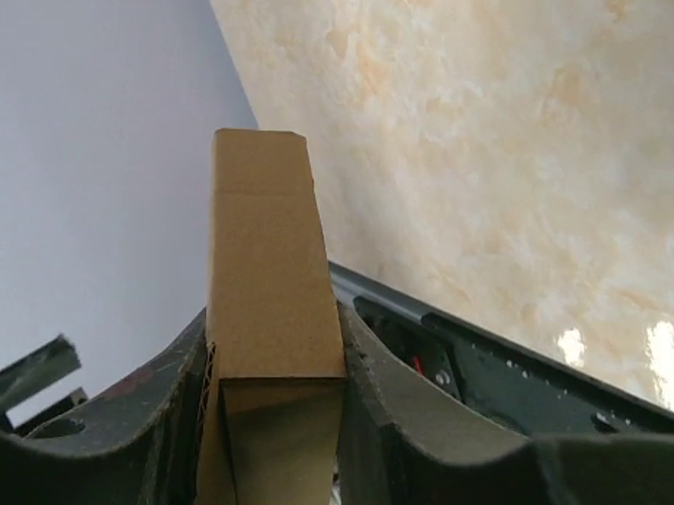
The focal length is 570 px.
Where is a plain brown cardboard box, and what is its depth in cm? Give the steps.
Pixel: (272, 315)
Endpoints: (214, 354), (343, 361)
Size in pixels = sqrt((343 - 214)**2 + (361 - 354)**2) = 129 px
Physical size ~ 2.5 cm
Depth = focal length * physical size / size in pixels = 570 * 2.5 / 129 = 11.0 cm
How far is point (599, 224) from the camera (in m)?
0.28
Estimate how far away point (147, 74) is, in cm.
76.5
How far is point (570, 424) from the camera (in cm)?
37.9
